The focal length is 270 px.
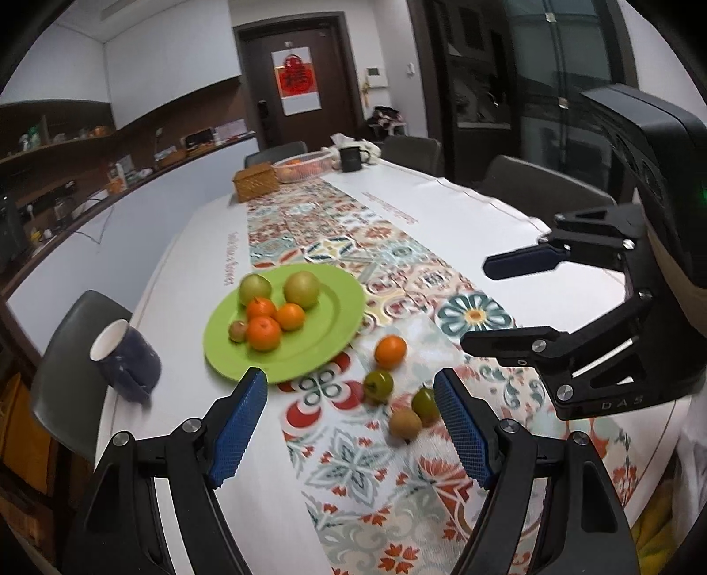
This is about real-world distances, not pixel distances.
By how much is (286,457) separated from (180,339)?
0.268 meters

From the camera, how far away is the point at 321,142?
2234 mm

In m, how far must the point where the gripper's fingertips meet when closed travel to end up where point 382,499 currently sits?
0.131

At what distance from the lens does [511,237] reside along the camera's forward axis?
0.437 meters

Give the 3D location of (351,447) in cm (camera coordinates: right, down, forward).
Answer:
(0.1, 12.8, 21.2)

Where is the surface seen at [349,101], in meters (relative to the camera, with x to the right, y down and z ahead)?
(-0.011, -1.854, 2.045)

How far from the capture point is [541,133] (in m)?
1.674

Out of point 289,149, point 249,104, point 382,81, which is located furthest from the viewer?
point 382,81

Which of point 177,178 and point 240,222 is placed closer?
point 240,222

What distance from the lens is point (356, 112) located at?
2.017 meters

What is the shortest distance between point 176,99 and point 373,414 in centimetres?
220.6

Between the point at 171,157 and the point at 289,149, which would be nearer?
the point at 289,149

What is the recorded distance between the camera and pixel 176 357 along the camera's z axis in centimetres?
33.2

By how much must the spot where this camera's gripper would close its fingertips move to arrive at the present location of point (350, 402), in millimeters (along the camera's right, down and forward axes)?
(0, 63, 119)

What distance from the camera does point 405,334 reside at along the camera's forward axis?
0.305 m

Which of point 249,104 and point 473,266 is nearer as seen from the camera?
point 473,266

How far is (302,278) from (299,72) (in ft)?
8.139

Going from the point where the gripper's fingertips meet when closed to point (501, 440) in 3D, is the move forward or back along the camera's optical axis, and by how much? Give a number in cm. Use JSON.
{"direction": "back", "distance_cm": 6.3}

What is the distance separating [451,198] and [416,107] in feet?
5.608

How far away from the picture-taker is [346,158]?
3.061 ft

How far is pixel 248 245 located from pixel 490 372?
543 millimetres

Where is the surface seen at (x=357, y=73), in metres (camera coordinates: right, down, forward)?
(0.059, -1.991, 1.762)

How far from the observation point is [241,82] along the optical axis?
1.495 m

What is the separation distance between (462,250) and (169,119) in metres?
2.359

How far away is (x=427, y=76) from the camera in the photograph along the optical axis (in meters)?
1.426

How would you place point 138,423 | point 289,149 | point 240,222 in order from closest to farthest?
point 138,423 → point 240,222 → point 289,149

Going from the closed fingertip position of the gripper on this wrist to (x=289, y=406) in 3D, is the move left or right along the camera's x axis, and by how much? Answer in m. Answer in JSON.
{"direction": "left", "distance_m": 0.061}
